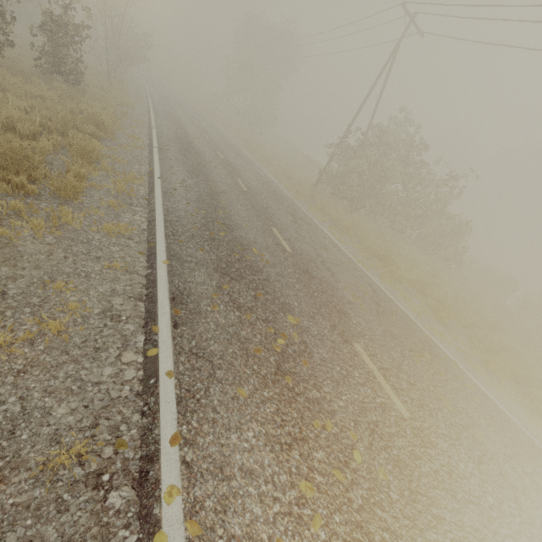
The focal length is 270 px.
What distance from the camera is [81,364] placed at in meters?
3.12

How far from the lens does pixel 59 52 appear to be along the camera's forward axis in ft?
41.0

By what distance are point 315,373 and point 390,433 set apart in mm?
1303

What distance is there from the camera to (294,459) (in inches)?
120

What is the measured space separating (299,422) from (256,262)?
12.5 ft

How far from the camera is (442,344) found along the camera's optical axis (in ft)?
26.1

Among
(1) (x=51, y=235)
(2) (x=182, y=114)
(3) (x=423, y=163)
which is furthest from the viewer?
(2) (x=182, y=114)

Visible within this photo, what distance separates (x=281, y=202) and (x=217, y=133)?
49.7 ft

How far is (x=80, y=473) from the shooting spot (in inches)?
93.0

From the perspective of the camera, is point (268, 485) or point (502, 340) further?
point (502, 340)

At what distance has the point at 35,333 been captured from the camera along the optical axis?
126 inches

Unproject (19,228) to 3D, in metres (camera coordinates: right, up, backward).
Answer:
(-4.15, 0.71, -4.48)

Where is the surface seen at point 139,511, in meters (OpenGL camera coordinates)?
(-1.11, -2.04, -2.29)

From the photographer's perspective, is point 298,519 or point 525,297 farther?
point 525,297

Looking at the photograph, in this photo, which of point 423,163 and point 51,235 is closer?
point 51,235

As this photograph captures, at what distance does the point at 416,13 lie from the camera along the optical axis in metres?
17.0

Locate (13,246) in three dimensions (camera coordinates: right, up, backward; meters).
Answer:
(-3.90, 0.37, -4.10)

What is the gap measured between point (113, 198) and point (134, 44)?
2394 centimetres

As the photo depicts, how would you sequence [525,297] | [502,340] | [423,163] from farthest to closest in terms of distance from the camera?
[525,297], [423,163], [502,340]

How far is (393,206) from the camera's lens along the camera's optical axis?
1883 centimetres

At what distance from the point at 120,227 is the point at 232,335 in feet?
11.4
